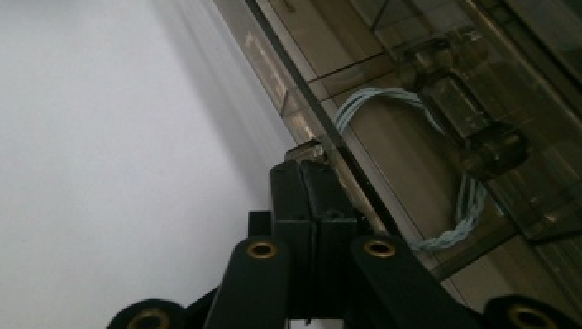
Q1. camera to the surface at [483, 17] distance pls
Measure in cm. A rough figure will do. Don't use digits.
A1. Eight centimetres.

Q2. The surface at [523, 232] is how far from the camera in cm? A rough figure will do. Don't use digits.
A2. Nine centimetres.

Q3. i need the depth for the surface at [329, 228]
Measure in cm. A rough figure will do. Don't use digits.
A3. Seven centimetres.

Q4. When you look at this photo, can you tell me which of the two, the surface at [566, 167] or the surface at [151, 240], is positioned farther away from the camera that took it?
A4. The surface at [151, 240].

